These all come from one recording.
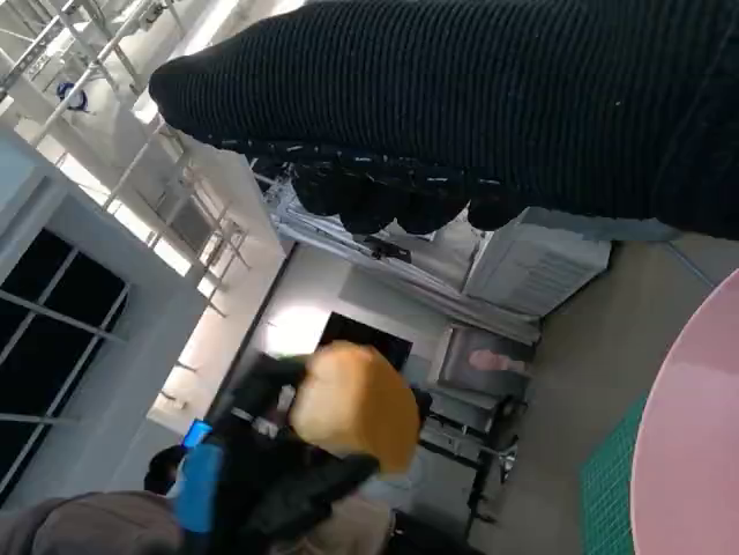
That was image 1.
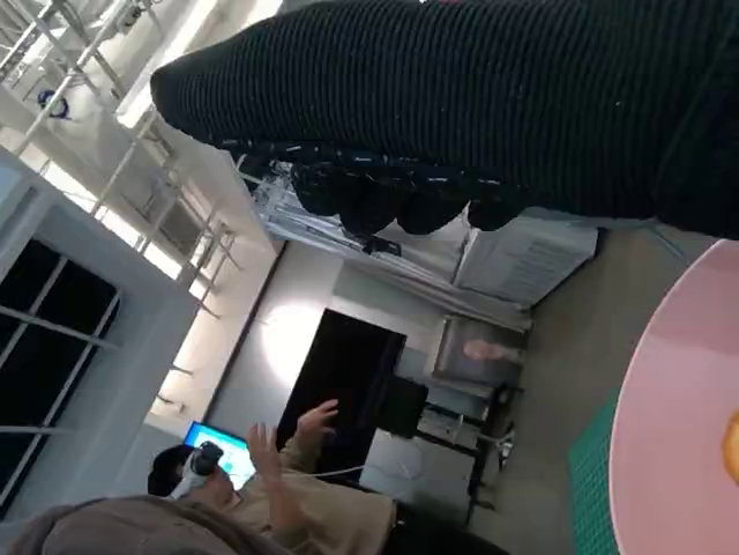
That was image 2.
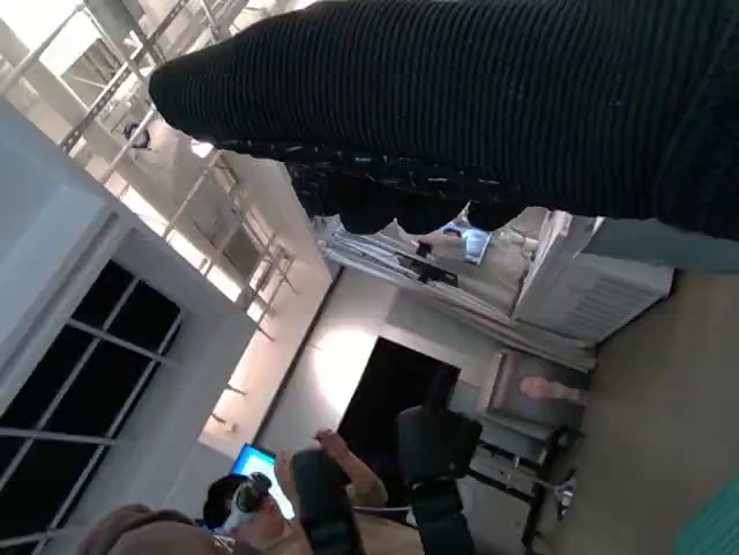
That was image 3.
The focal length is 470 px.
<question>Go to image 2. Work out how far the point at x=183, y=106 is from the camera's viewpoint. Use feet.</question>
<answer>around 0.3 feet</answer>
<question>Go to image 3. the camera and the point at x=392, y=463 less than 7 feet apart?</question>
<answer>no</answer>
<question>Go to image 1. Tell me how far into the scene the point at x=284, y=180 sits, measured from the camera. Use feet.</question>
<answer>around 14.7 feet</answer>
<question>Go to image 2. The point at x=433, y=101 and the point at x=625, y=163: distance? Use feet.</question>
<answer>around 0.1 feet</answer>
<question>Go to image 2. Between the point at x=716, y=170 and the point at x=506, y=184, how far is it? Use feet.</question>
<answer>around 0.1 feet</answer>
